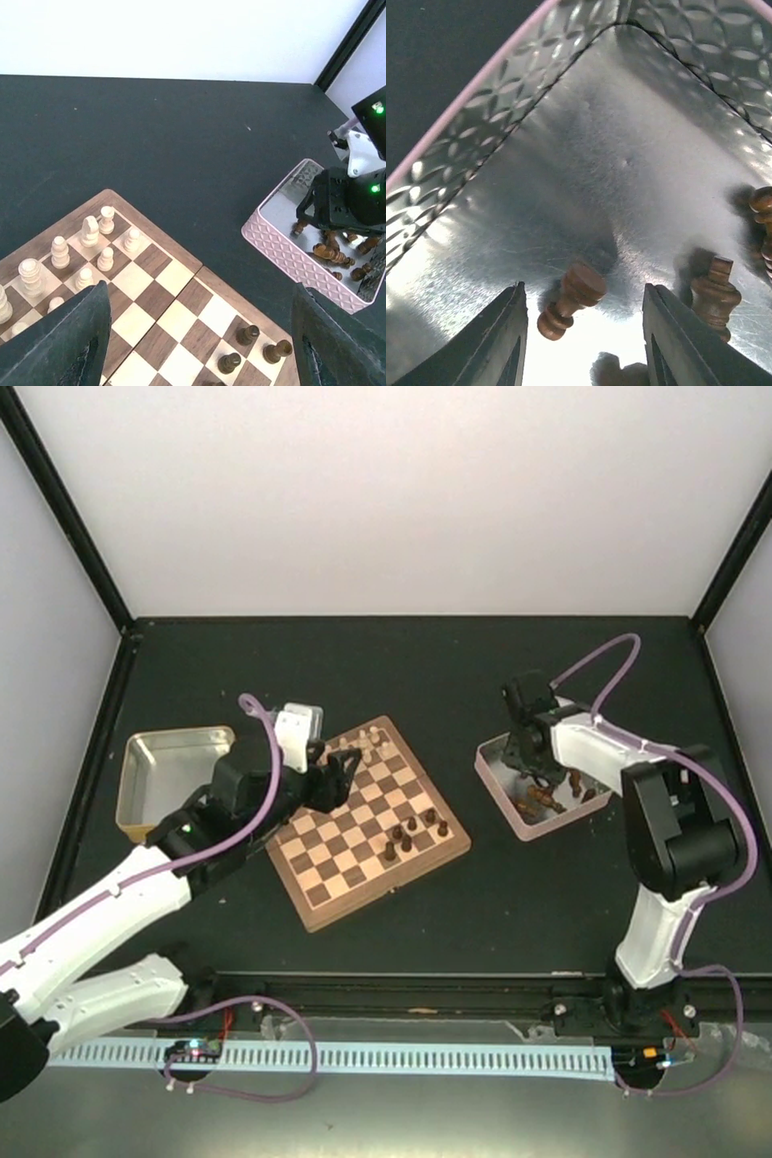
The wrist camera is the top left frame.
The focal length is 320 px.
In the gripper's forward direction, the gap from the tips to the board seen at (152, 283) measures 17.2 cm.
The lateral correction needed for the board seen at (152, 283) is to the left.
